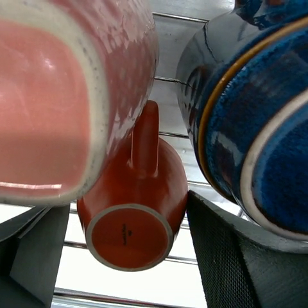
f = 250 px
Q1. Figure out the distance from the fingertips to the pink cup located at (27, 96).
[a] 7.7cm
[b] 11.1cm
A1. [b]

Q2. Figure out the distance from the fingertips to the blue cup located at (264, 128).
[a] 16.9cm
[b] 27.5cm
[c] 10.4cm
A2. [c]

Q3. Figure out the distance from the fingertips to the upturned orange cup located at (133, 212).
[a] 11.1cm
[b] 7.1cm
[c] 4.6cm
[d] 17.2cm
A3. [c]

